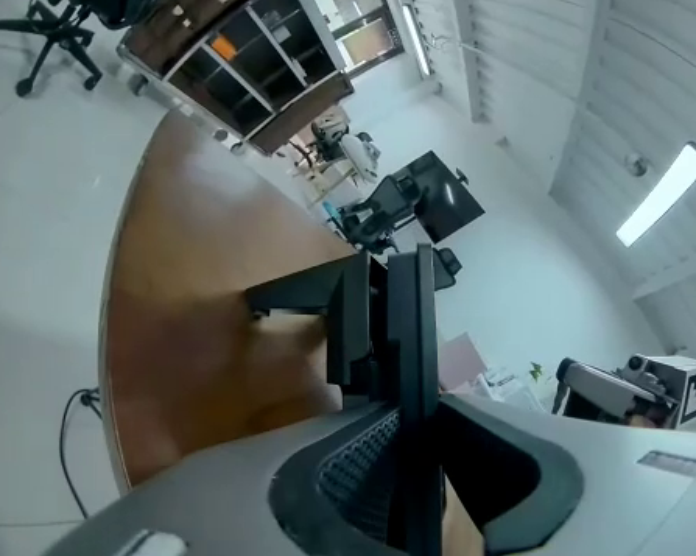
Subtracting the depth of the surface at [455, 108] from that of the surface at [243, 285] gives -2.85m.
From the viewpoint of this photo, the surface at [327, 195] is 2.90m away.
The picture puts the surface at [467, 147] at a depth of 2.73m.
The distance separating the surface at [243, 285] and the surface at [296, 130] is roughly 1.89m.
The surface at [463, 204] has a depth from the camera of 2.23m.
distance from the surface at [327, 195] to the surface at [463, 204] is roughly 1.64m
